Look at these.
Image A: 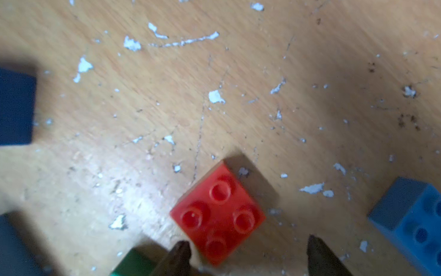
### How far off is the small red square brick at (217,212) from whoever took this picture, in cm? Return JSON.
{"estimate_cm": 9.2}

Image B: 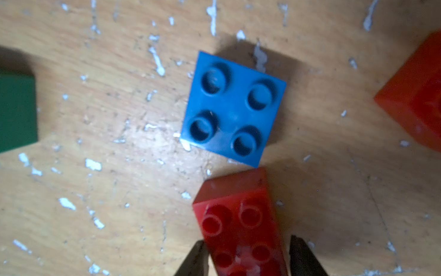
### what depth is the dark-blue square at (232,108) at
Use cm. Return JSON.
{"estimate_cm": 7.3}

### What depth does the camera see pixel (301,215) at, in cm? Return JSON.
{"estimate_cm": 9.6}

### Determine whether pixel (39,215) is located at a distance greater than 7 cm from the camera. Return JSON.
{"estimate": true}

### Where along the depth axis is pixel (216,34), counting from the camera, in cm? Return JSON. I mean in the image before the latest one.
{"estimate_cm": 10.9}

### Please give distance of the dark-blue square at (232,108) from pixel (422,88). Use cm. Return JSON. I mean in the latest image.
{"estimate_cm": 6.4}

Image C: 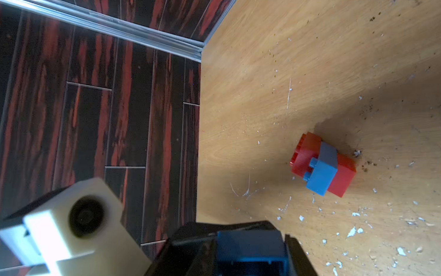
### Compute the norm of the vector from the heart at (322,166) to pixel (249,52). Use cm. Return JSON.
{"estimate_cm": 32.0}

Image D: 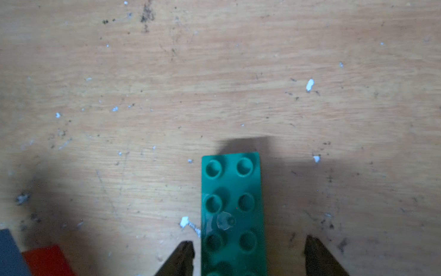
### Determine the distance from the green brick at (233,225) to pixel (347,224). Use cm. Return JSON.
{"estimate_cm": 6.2}

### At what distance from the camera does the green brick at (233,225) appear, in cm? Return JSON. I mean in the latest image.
{"estimate_cm": 8.9}

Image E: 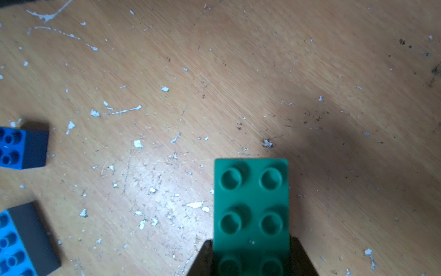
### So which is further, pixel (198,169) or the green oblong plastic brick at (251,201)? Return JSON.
{"estimate": "pixel (198,169)"}

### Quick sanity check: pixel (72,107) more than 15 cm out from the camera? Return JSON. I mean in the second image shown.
{"estimate": false}

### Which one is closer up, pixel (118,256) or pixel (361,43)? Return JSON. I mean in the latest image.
{"estimate": "pixel (361,43)"}

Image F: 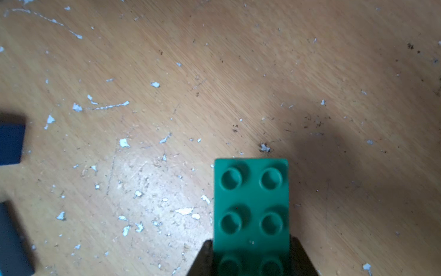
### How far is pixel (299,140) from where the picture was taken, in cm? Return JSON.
{"estimate_cm": 15.2}

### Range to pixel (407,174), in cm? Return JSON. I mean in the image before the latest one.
{"estimate_cm": 14.5}

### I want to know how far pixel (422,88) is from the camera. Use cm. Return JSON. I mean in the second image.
{"estimate_cm": 5.9}

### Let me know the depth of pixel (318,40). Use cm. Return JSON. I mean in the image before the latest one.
{"estimate_cm": 16.0}

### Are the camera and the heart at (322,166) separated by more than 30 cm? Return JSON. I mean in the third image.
{"estimate": false}

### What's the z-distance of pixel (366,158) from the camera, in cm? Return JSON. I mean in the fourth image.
{"estimate_cm": 10.4}

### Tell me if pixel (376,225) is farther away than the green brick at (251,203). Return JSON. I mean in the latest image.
{"estimate": true}

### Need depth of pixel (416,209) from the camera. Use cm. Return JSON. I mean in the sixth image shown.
{"estimate_cm": 13.6}

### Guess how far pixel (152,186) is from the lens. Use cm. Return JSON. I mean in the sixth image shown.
{"estimate_cm": 17.2}

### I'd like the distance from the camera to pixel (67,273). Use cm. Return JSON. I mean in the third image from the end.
{"estimate_cm": 12.8}

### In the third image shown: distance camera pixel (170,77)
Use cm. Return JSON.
{"estimate_cm": 73.9}

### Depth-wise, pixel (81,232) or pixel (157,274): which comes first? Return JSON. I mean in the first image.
{"estimate": "pixel (157,274)"}

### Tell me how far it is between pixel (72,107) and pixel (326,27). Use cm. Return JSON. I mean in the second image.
{"estimate_cm": 11.8}

